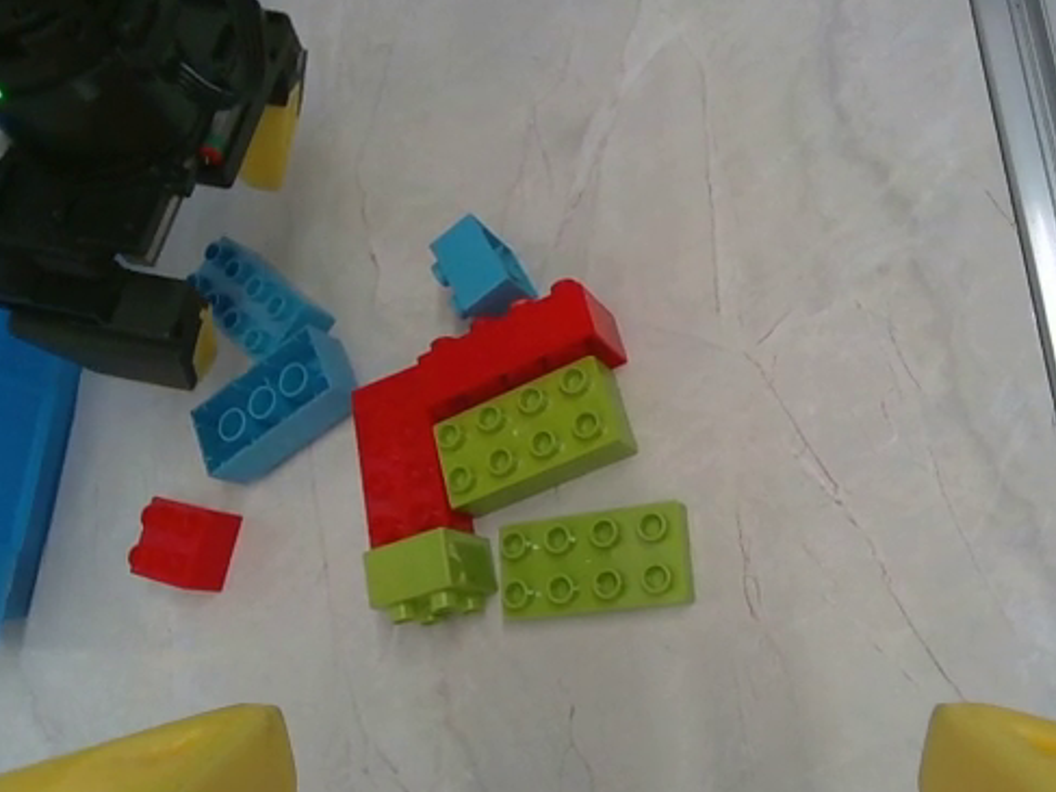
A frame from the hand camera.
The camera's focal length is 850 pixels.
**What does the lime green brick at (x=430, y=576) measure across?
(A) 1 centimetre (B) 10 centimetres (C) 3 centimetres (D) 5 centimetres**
C

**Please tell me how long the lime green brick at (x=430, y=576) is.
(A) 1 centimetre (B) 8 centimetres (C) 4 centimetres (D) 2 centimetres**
C

